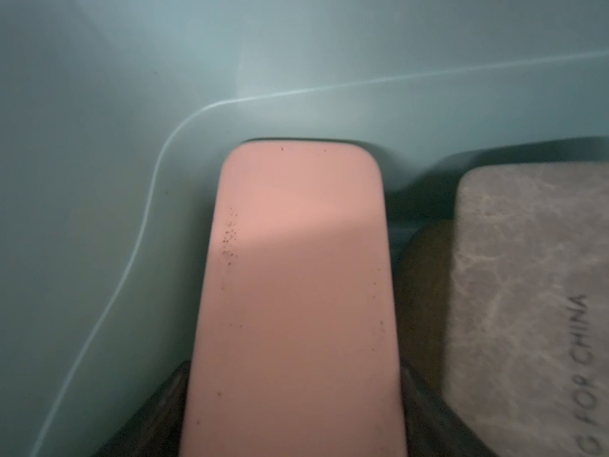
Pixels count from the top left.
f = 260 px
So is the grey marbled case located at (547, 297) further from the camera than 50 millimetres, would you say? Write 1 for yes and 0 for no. 1
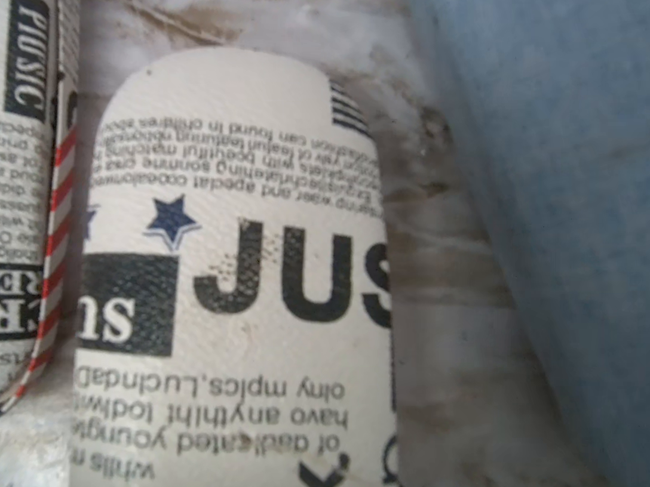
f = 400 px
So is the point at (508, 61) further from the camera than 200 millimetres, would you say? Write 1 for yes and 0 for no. 0
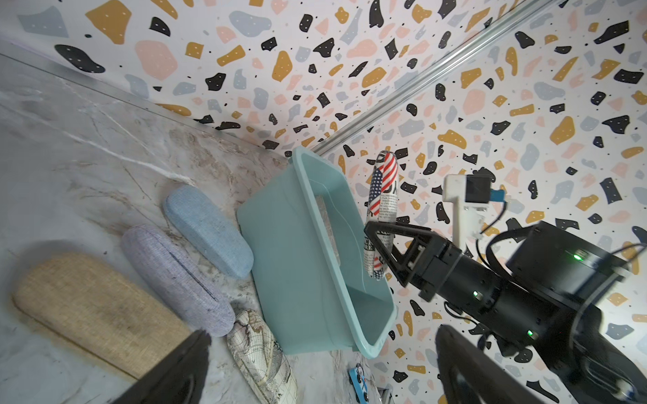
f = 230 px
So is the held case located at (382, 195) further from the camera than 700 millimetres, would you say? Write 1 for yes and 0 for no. 0
